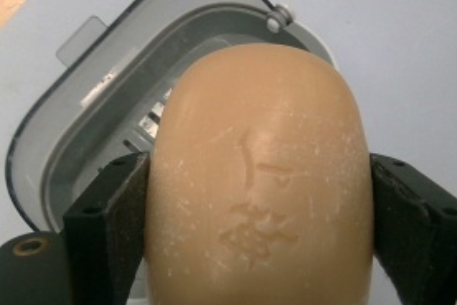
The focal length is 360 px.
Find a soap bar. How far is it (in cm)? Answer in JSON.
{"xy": [259, 206], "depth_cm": 7.4}
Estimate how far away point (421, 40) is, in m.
0.18
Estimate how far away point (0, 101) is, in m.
0.19
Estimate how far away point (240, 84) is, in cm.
8.6
